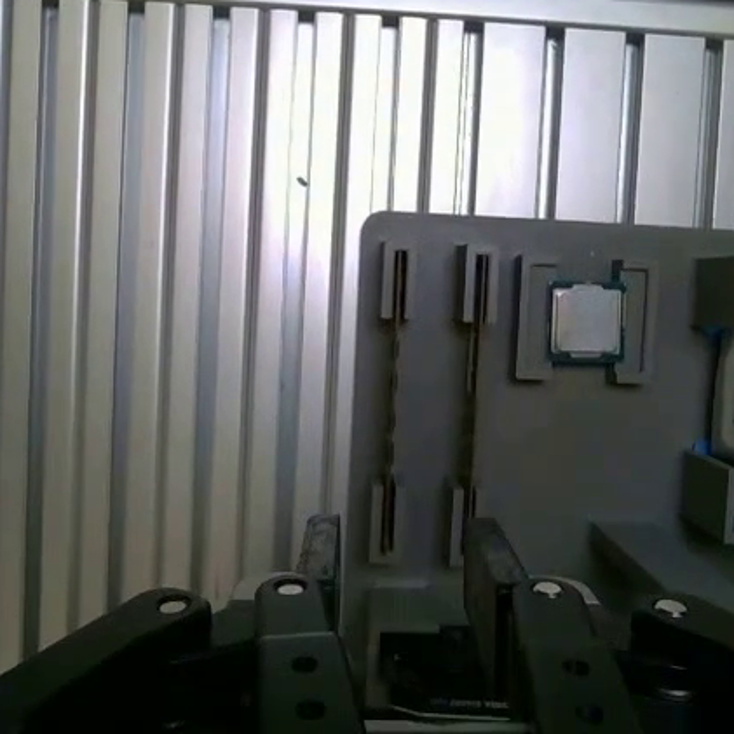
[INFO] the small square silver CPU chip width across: 3.3 cm
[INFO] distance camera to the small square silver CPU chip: 31.4 cm
